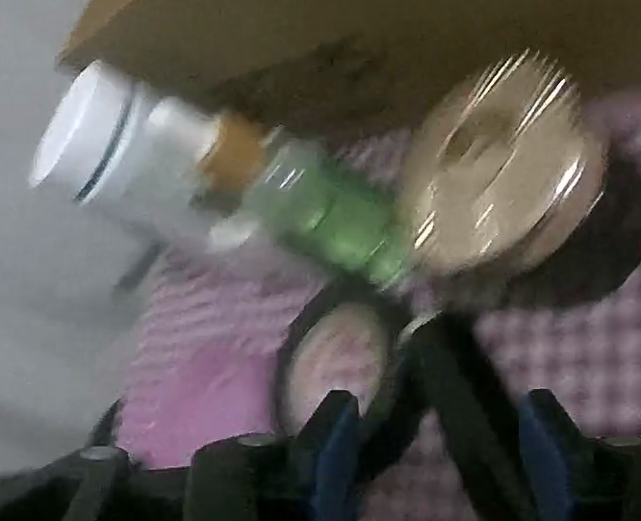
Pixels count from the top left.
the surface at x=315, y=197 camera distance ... 21.8 centimetres.
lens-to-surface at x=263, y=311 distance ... 30.7 centimetres.
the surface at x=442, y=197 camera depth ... 17.8 centimetres.
